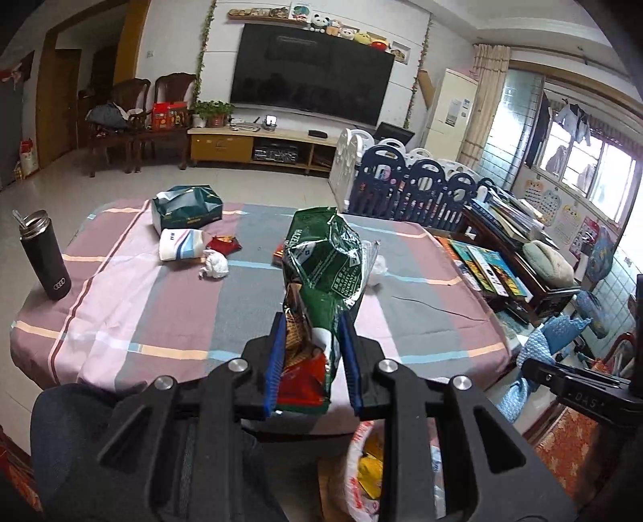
- 3D distance between the large black wall-mounted television near (311,76) and the blue-and-white plastic playpen fence near (406,176): 155.2 cm
- the large black wall-mounted television near (311,76) depth estimate: 208.6 cm
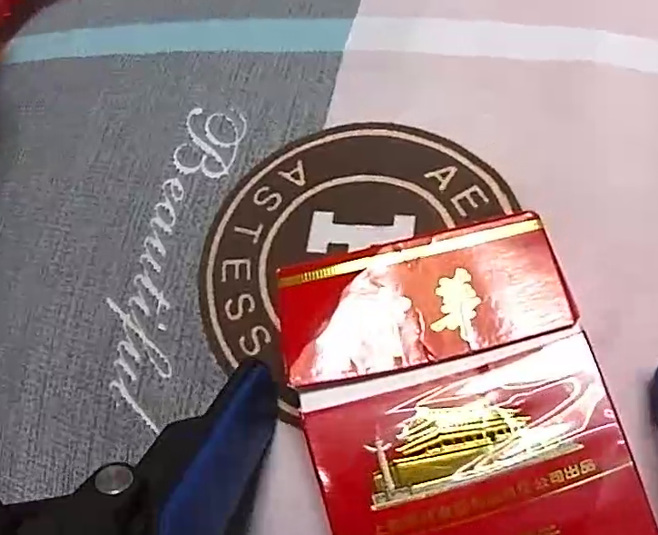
- 3D distance between pixel (136,370) and the red cigarette box near (485,460): 8.7 cm
- the red cigarette box near (485,460) depth estimate: 9.3 cm
